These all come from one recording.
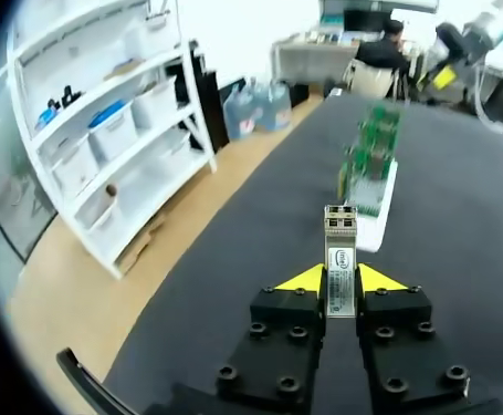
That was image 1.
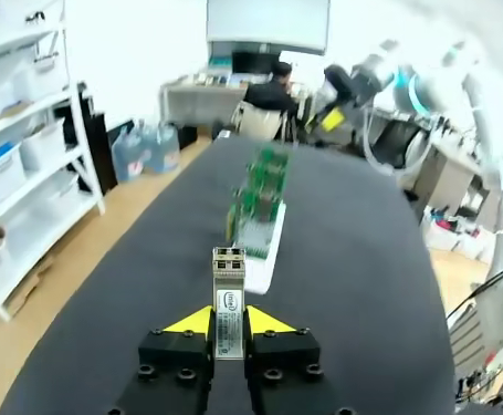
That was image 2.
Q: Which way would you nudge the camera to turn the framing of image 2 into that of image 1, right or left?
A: Left.
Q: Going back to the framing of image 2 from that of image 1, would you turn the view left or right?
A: Right.
